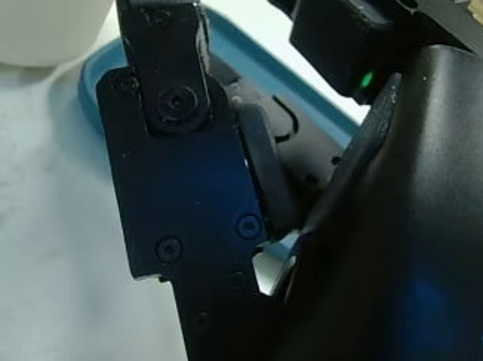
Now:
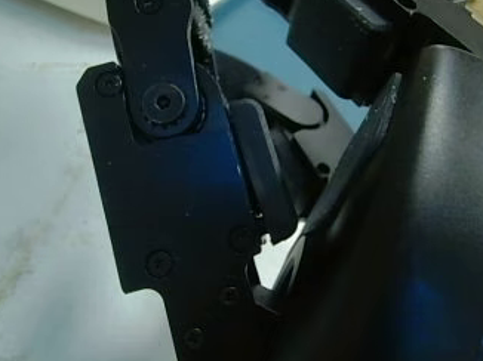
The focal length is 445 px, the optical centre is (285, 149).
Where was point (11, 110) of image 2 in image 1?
out of view
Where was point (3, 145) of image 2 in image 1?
out of view
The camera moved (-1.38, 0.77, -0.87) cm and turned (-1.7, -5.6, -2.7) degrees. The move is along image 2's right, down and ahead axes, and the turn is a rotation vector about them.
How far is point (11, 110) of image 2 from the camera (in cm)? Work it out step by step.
Match in image 1: out of view, so can't triangulate
Depth ≈ 12.8 cm
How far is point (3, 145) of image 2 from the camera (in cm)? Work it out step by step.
Match in image 1: out of view, so can't triangulate
Depth ≈ 12.0 cm
